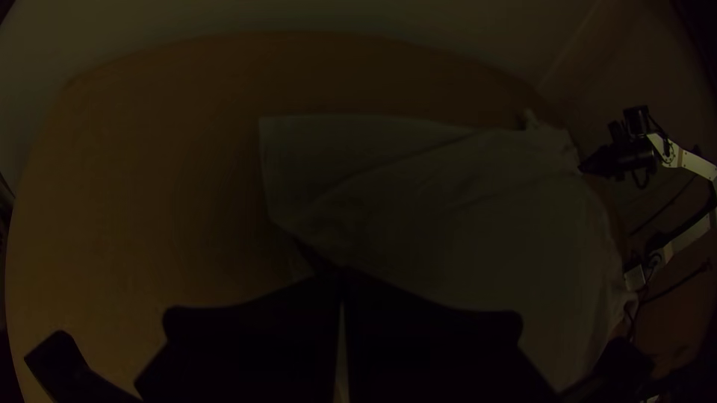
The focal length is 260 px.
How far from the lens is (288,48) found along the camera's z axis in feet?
0.99

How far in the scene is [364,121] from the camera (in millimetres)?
223

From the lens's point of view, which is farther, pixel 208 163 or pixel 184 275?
pixel 208 163

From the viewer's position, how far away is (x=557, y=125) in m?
0.54

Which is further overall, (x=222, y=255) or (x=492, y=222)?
(x=492, y=222)

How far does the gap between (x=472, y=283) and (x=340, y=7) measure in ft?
1.42

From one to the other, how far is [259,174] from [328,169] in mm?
52

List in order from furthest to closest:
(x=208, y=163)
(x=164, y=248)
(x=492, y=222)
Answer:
(x=492, y=222)
(x=208, y=163)
(x=164, y=248)

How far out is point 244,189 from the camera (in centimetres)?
17.6

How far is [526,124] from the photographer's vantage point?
36.1cm

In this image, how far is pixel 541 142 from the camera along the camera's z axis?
326 millimetres

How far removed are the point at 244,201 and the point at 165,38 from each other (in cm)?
32.1

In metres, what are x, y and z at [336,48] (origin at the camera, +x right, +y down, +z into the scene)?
(-0.009, -0.234, 0.335)

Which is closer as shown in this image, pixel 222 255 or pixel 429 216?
pixel 222 255

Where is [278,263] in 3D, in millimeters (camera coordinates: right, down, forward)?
(-40, 37, 156)

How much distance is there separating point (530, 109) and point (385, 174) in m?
0.57

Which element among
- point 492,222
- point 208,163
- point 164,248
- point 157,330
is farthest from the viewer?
point 492,222

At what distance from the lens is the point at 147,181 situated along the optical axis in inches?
6.17

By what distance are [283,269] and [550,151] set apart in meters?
0.44

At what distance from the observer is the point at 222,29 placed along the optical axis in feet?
0.96

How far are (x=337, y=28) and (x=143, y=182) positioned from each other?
391mm

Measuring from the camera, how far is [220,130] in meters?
0.20

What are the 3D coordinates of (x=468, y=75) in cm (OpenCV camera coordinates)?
(26.1, -26.7, 44.0)
